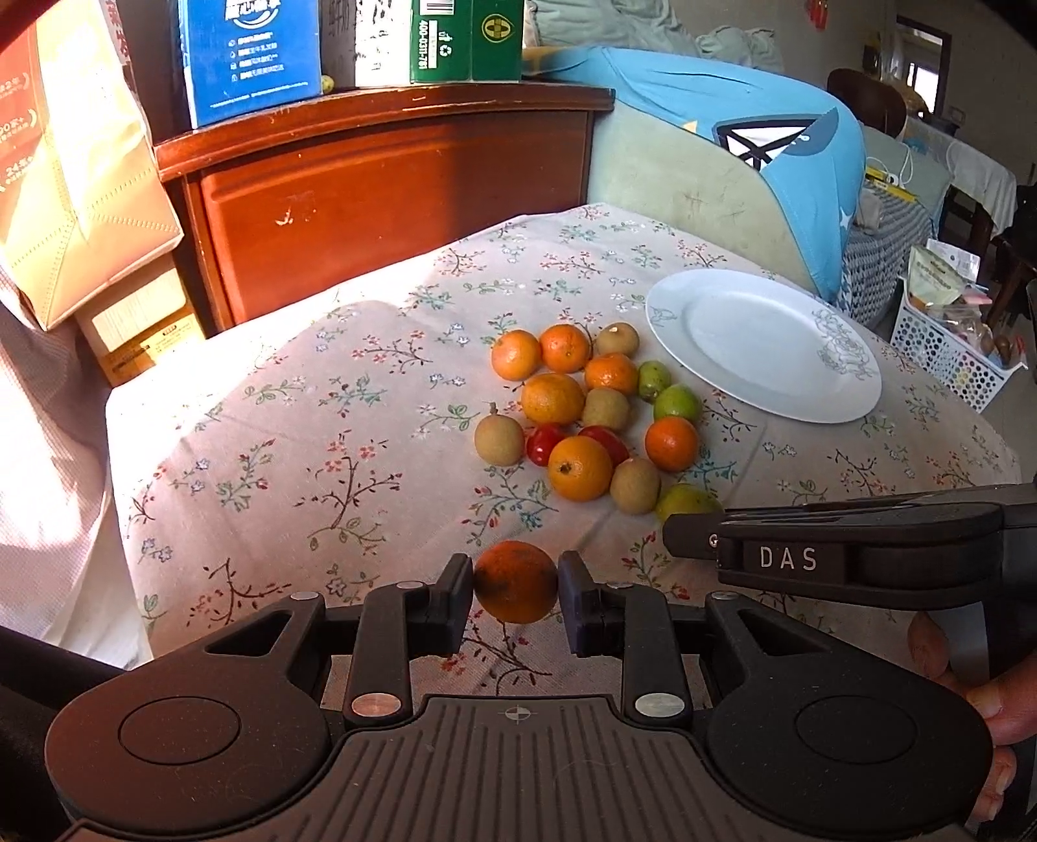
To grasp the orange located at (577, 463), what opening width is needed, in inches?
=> 1.2 in
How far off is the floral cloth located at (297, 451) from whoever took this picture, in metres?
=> 0.253 m
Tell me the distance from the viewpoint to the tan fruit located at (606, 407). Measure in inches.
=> 10.3 in
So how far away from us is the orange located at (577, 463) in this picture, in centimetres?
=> 22.5 cm
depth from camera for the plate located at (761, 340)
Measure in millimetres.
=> 349 mm
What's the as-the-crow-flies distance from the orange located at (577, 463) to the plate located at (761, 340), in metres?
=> 0.229 m
